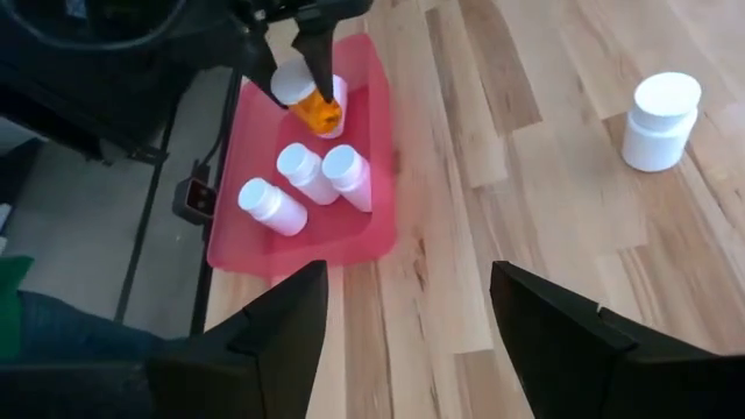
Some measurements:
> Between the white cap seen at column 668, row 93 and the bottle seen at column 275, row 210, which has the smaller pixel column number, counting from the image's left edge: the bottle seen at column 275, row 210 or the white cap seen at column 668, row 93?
The bottle.
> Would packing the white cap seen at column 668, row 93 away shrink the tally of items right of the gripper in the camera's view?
Yes.
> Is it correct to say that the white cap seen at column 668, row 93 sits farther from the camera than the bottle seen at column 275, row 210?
No.
